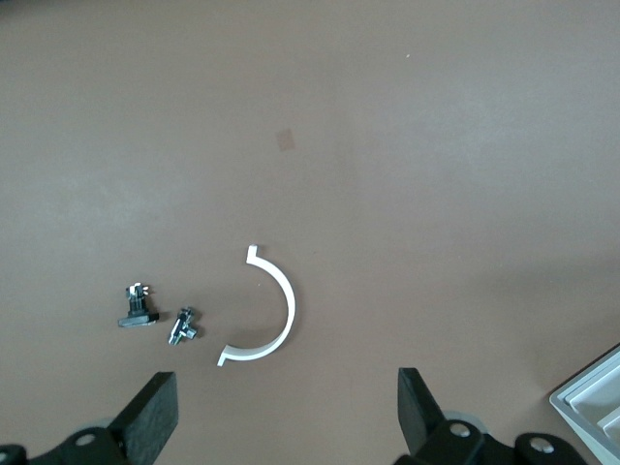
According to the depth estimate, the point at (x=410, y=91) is 54.1 cm from the camera.
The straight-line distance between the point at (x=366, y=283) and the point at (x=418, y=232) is 10.8 cm.
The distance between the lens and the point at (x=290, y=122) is 55.4 cm.
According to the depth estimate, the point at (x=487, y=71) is 53.3 cm from the camera.
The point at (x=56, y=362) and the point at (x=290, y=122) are 53.5 cm apart.
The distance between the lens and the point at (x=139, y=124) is 56.6 cm.
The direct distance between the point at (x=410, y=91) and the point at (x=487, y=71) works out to 11.3 cm.
